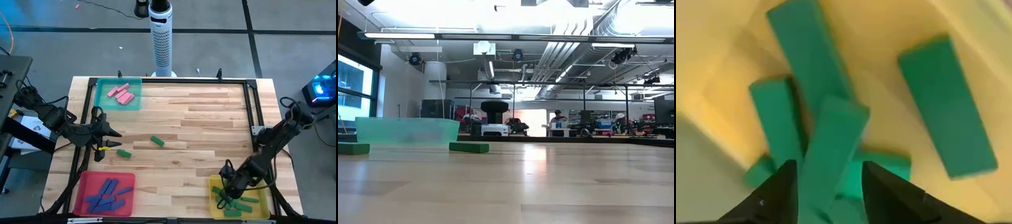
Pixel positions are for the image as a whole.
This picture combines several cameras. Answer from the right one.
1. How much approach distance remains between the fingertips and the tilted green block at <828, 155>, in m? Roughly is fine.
Approx. 0.03 meters.
